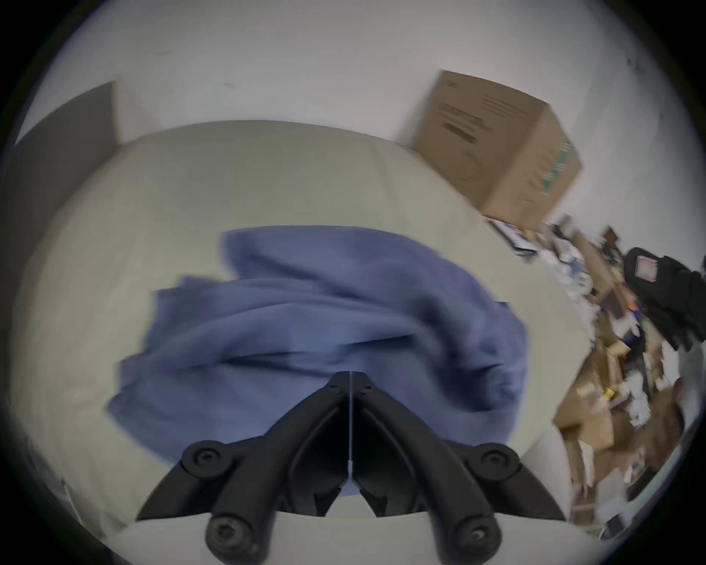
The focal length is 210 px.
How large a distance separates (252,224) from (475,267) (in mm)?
427

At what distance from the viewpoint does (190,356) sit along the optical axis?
0.150m

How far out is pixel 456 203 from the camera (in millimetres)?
587

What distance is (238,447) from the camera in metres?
0.050

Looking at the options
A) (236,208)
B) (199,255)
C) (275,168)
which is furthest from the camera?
(275,168)

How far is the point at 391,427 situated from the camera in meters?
0.062

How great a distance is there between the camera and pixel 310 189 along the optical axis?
0.382 m

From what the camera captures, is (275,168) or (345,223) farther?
(275,168)

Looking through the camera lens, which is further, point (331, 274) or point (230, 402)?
point (331, 274)

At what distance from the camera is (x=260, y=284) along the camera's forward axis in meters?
0.215

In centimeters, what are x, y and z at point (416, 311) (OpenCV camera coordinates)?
(7.7, 3.5, 25.0)

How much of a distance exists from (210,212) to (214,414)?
295 millimetres

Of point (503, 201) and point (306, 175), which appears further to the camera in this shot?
point (503, 201)

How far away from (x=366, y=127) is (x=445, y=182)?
0.490 m

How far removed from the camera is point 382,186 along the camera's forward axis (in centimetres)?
48.0

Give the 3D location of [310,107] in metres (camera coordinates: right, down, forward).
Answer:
(-0.192, -0.781, 0.698)

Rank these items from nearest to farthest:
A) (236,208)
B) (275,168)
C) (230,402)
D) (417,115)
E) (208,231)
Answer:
1. (230,402)
2. (208,231)
3. (236,208)
4. (275,168)
5. (417,115)

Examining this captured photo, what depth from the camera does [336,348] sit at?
7.86 inches

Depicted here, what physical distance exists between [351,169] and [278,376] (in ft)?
1.654

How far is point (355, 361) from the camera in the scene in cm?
20.2

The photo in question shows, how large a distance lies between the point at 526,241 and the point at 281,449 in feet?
3.053

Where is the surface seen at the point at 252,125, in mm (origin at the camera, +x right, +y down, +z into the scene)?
(-392, -617, 600)

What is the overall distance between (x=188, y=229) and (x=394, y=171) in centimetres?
57.5
